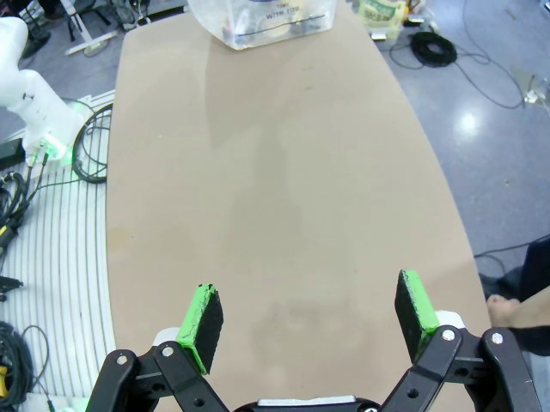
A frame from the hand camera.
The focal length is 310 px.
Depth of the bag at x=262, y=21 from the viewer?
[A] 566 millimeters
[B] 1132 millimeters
[A] 566 millimeters
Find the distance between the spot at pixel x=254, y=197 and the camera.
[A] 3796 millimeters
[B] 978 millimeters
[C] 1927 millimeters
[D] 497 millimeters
[D] 497 millimeters
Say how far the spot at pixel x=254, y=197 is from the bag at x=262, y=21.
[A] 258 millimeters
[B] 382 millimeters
[B] 382 millimeters
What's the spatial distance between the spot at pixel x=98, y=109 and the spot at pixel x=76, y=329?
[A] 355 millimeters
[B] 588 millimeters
[B] 588 millimeters
